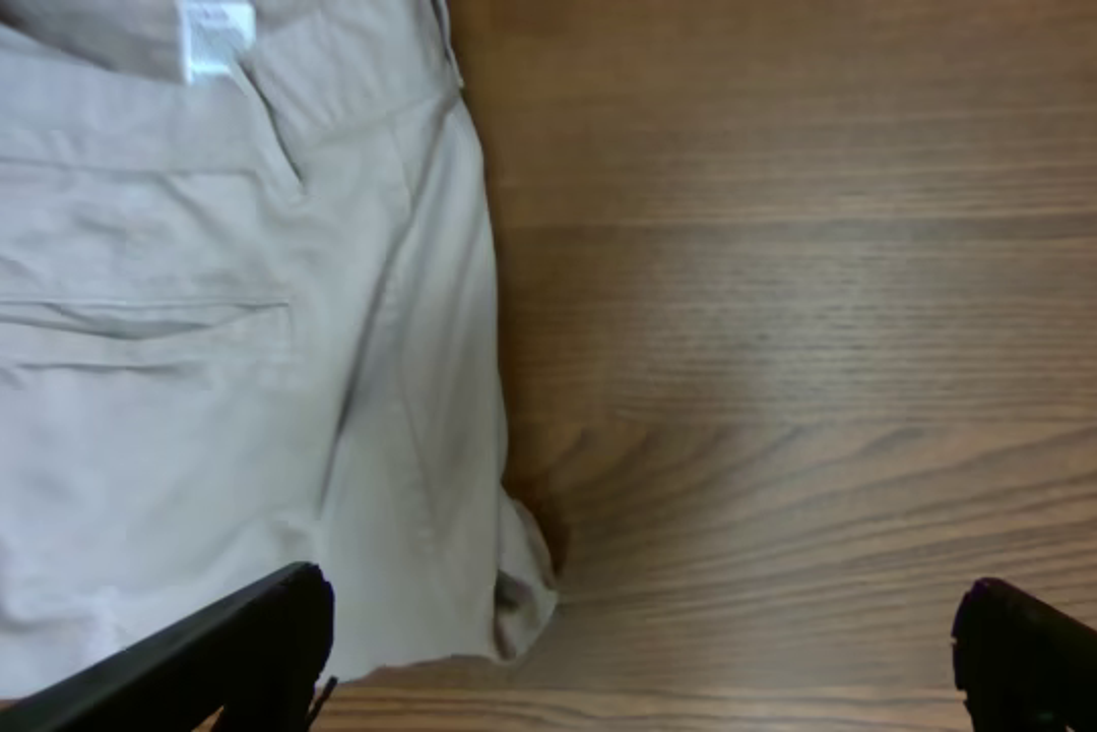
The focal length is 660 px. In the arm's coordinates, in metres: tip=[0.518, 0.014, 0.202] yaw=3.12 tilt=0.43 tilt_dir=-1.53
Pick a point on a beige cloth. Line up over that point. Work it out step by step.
Beige cloth: pixel (250, 423)
Spot straight below the gripper: (658, 429)
Error right in the picture ≈ -0.186 m
Error up in the picture ≈ 0.000 m
Picture right, in the arm's axes = (cos(yaw), sin(yaw)) = (cos(3.12), sin(3.12)) = (-1.000, 0.022)
Picture up, in the arm's axes = (-sin(yaw), cos(yaw)) = (-0.022, -1.000)
Move = error right × picture right + error up × picture up = -0.186 × (-1.000, 0.022) + 0.000 × (-0.022, -1.000) = (0.186, -0.004) m
Target = tip + move = (0.518, 0.014) + (0.186, -0.004) = (0.704, 0.010) m
Distance to move = √(0.186² + (-0.004)²) = 0.186 m
Lined up before the move (within 0.02 m)? 0.186 ≥ 0.02, so no
